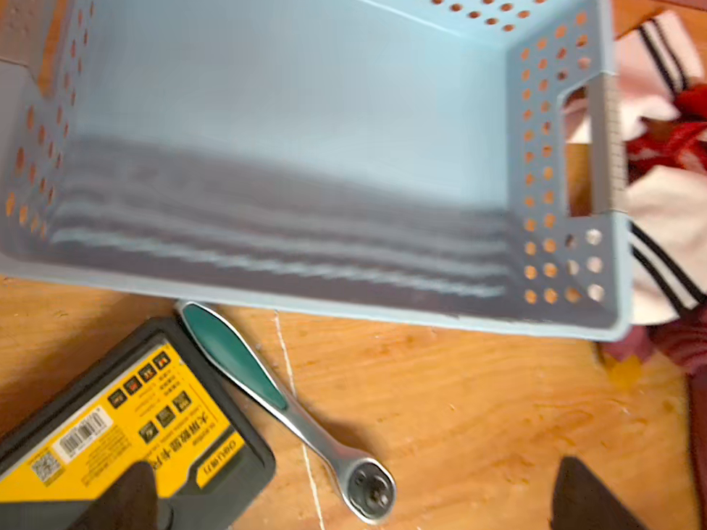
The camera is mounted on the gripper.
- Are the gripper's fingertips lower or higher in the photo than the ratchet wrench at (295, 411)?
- The gripper's fingertips are lower in the photo.
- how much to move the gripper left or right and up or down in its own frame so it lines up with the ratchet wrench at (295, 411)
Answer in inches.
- Move the gripper 1.1 in to the left and 4.4 in down.
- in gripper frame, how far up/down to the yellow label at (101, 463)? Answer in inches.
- For the arm to point straight at the yellow label at (101, 463), its up/down shift in the tool frame is 3.5 in down.
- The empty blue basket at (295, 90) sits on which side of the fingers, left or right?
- The answer is left.
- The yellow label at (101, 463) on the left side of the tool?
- Yes
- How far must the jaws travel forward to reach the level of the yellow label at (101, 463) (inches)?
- 2.8 in forward.
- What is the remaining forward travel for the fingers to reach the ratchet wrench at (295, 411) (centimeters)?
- 11.5 cm ahead.
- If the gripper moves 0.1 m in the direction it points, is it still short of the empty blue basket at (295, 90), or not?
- Yes
